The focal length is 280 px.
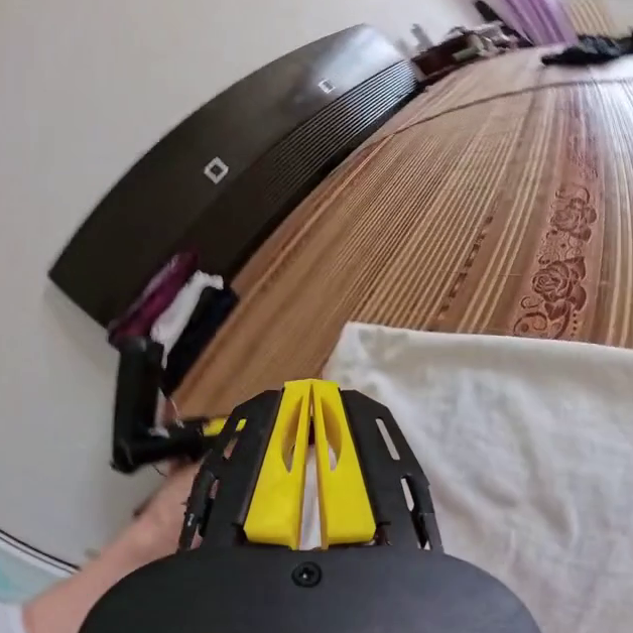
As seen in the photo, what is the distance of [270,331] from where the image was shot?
56.1 cm

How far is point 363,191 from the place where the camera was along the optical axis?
73.9cm

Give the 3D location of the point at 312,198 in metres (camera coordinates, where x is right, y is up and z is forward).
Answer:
(-0.014, 0.505, 1.166)

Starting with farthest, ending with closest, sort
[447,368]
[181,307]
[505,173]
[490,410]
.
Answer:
[181,307] > [505,173] > [447,368] > [490,410]

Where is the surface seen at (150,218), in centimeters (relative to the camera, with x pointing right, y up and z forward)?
(-74.7, 46.5, 113.8)

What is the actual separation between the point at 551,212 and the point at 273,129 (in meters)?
1.457

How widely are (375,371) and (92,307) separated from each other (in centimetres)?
133.8

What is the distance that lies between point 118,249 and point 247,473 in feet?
4.569

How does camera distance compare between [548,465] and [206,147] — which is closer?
[548,465]

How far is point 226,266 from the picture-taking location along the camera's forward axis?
1.321 m

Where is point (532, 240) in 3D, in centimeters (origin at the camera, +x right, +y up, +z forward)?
(25.0, 9.5, 27.2)

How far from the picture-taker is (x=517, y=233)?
0.972 ft

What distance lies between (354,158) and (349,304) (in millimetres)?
963

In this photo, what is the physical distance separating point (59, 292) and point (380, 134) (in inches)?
67.32

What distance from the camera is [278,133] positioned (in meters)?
1.349

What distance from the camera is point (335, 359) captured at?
14.10 inches

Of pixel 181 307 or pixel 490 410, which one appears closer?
pixel 490 410

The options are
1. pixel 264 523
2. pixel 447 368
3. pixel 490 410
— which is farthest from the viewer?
pixel 447 368

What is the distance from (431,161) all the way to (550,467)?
656mm

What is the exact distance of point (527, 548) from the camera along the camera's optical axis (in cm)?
10.4

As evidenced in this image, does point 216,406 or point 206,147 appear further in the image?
point 206,147

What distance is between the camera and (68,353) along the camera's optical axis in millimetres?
1150

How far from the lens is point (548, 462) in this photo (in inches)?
5.16
